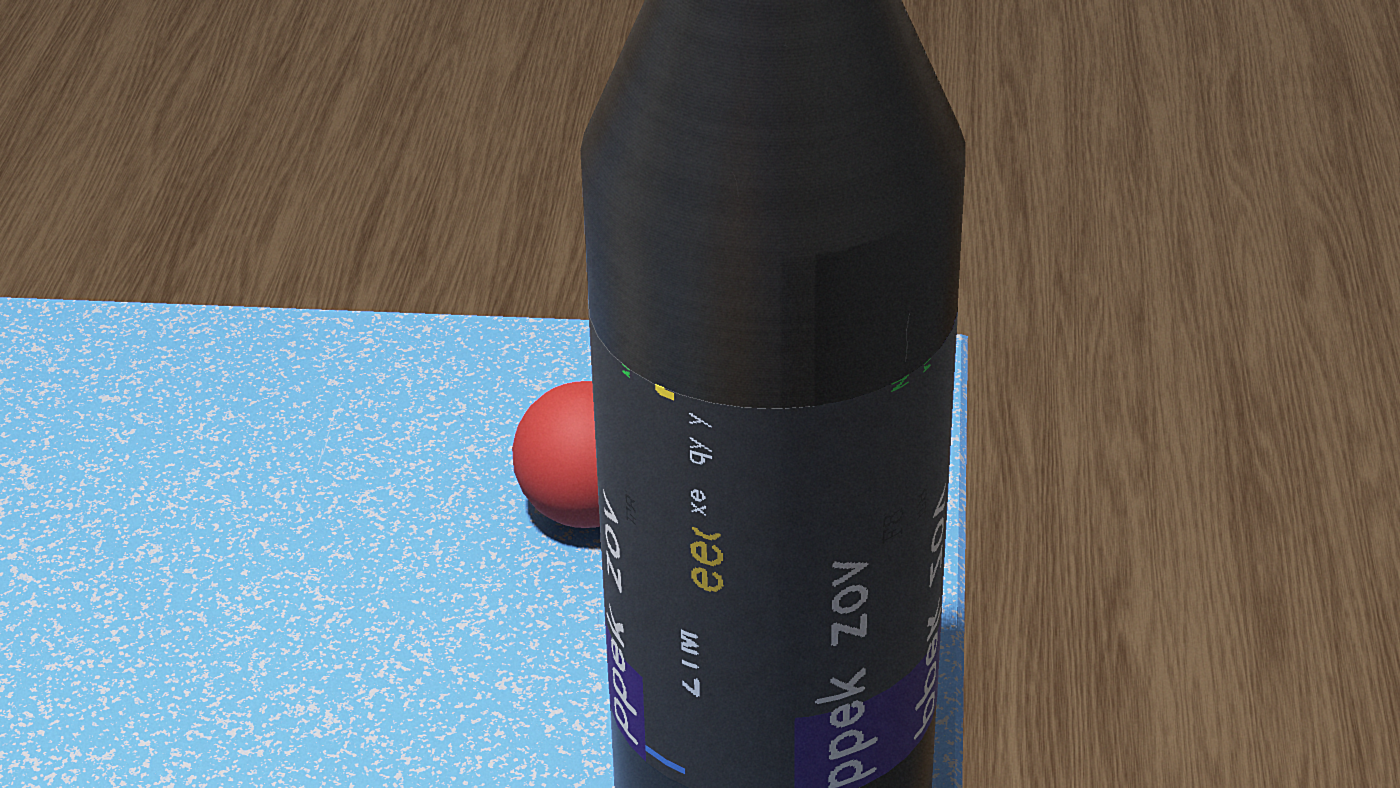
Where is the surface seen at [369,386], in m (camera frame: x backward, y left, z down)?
(-0.755, 0.097, -0.002)

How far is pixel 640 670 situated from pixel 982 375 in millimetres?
1435

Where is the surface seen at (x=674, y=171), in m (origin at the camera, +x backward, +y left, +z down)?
(-0.478, 0.005, -0.041)

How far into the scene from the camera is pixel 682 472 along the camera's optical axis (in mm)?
514

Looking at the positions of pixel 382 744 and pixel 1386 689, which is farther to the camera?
pixel 1386 689

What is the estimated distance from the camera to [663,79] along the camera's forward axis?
47.7 cm

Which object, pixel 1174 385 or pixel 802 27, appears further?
pixel 1174 385

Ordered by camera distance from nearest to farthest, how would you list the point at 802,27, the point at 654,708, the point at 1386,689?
the point at 802,27 → the point at 654,708 → the point at 1386,689

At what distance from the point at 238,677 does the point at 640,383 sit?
198mm

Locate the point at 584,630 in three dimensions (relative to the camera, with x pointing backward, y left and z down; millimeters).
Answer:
(-669, 30, 62)

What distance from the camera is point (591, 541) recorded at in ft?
2.289

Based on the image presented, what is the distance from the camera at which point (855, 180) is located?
0.476 m

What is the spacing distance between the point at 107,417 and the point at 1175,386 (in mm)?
1326

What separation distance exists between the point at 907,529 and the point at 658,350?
0.071m

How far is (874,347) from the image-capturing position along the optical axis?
1.625ft

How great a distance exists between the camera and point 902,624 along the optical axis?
548 millimetres

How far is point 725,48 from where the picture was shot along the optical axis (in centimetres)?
46.9

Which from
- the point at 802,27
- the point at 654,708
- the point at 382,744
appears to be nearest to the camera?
the point at 802,27

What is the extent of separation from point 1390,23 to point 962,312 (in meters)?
0.628

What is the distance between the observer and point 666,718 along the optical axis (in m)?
0.561

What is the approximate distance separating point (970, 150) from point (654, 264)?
69.75 inches

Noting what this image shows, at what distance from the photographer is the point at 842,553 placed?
0.524 meters

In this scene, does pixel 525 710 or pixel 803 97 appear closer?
pixel 803 97
